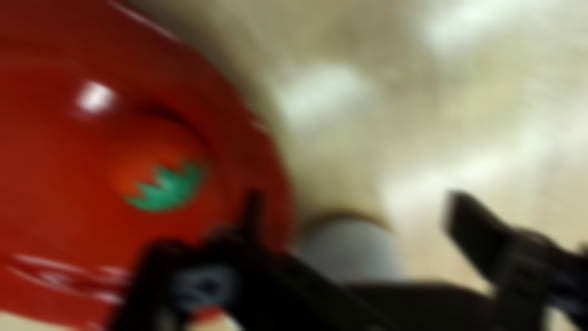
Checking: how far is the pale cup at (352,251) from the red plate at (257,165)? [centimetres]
7.3 centimetres

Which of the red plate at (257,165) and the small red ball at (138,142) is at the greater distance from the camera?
the red plate

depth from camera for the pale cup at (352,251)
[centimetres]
19.3 centimetres

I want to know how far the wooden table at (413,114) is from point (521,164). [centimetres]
7.7 centimetres

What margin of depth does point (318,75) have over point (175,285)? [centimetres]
7.3 centimetres

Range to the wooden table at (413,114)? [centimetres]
17.8 centimetres

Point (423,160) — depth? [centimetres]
19.6 centimetres

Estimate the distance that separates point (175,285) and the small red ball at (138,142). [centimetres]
8.2 centimetres

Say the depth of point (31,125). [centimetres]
17.8 centimetres

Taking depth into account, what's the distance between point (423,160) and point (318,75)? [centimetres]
8.1 centimetres

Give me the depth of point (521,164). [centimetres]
19.7 centimetres

